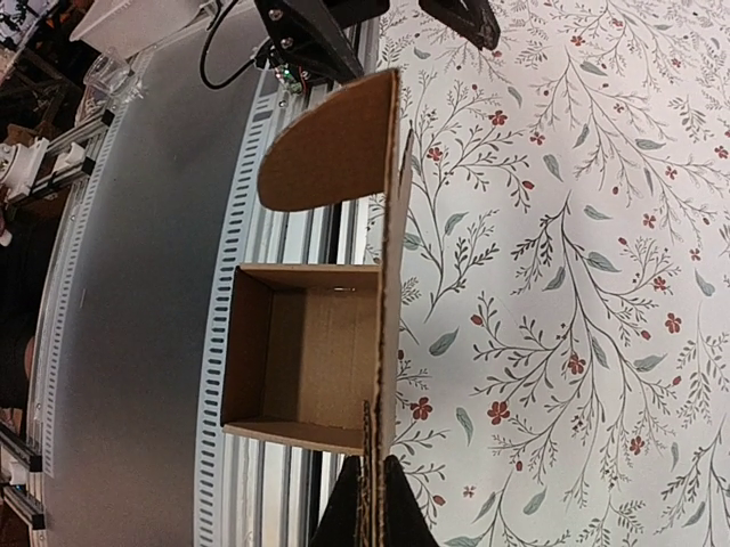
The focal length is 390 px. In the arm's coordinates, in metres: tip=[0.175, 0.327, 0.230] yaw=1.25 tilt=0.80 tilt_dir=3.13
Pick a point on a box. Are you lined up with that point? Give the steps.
Box: at (313, 333)
Where the gripper would land if it went straight down: (454, 418)
Offset right in the picture ≈ -0.089 m
Offset up in the picture ≈ 0.066 m
Picture right, in the arm's axes = (cos(yaw), sin(yaw)) = (cos(1.25), sin(1.25)) = (0.315, 0.949)
Picture up, in the arm's axes = (-sin(yaw), cos(yaw)) = (-0.949, 0.315)
Move = offset right · picture right + offset up · picture up = -0.089 · (0.315, 0.949) + 0.066 · (-0.949, 0.315) = (-0.091, -0.064) m
Target = tip + move = (0.175, 0.327) + (-0.091, -0.064) = (0.084, 0.263) m
Distance to move = √((-0.091)² + (-0.064)²) = 0.111 m
Lined up (within 0.02 m)? 0.111 ≥ 0.02, so no
